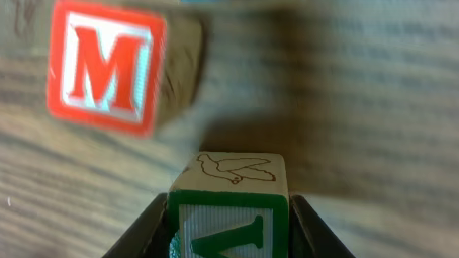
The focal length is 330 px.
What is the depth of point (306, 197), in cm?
10.7
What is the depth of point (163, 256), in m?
0.08
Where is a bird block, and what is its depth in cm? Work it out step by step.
Position in the image: (227, 206)
Edges: (169, 214), (288, 214)
Span in the image = 288 - 169 = 119 px
Real span ≈ 2.8 cm
Distance = focal length * real span / span in the image = 330 * 2.8 / 119 = 7.8 cm
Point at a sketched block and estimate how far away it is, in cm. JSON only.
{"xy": [124, 51], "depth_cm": 7.8}
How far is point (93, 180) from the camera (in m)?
0.12
